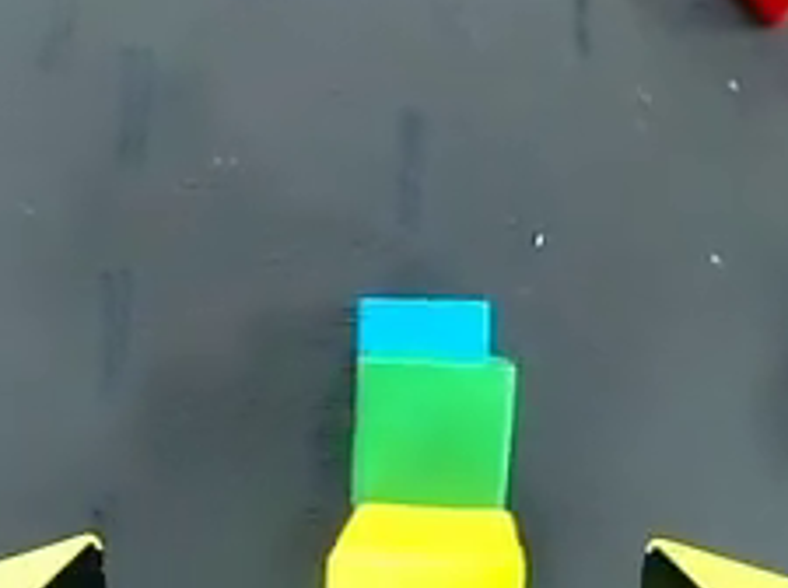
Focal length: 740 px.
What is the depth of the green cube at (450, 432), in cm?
13.9
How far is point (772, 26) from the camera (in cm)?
18.7
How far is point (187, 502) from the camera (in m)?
0.202
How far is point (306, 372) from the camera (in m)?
0.200
